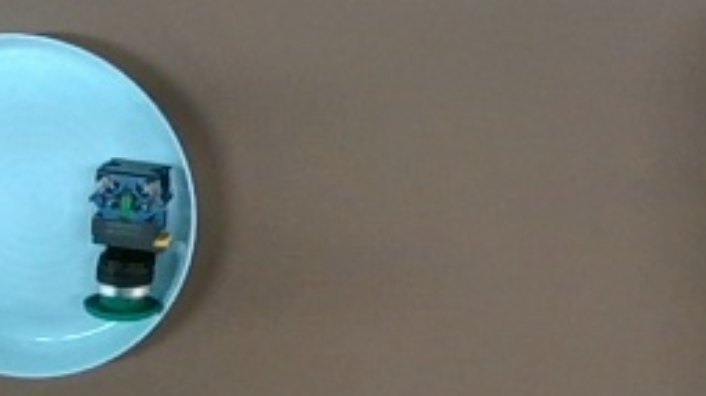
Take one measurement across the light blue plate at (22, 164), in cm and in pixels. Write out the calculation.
Real span: about 18.3 cm
Edge pixels: (22, 34), (22, 375)
Apparent span = 375 - 34 = 341 px
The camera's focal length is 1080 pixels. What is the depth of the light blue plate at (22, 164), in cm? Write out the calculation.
Depth = focal length * real span / apparent span = 1080 * 18.3 / 341 = 58.0 cm
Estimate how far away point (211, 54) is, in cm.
55.8
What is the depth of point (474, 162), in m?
0.557
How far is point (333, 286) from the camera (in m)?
0.571
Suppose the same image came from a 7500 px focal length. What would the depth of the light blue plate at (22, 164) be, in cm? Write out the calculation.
Depth = focal length * real span / apparent span = 7500 * 18.3 / 341 = 402.5 cm
